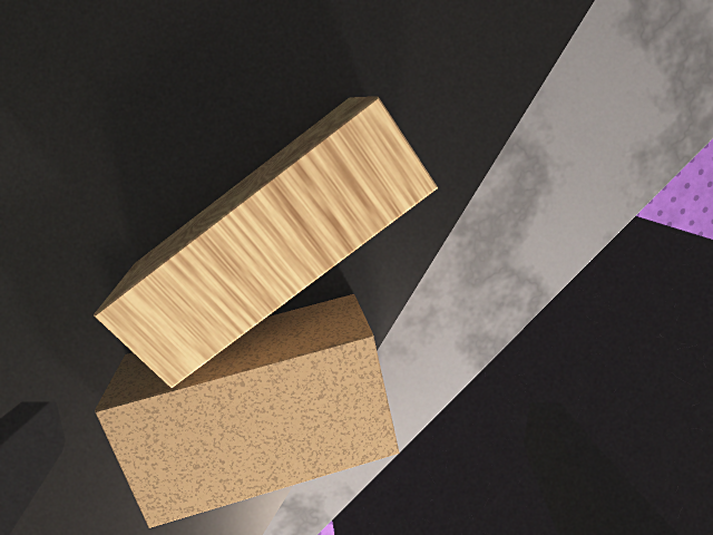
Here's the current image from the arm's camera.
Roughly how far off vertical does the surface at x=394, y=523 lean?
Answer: Approximately 0°
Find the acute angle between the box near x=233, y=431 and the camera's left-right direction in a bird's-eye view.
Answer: Approximately 12°
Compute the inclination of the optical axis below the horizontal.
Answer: Approximately 69°
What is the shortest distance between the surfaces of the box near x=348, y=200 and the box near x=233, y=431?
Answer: Approximately 9 mm
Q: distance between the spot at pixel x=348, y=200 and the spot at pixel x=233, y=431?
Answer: Approximately 137 mm
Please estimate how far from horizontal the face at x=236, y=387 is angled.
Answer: Approximately 0°
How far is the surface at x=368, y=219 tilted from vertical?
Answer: Approximately 90°
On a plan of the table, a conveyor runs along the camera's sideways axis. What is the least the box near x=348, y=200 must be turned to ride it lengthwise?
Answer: Approximately 36°
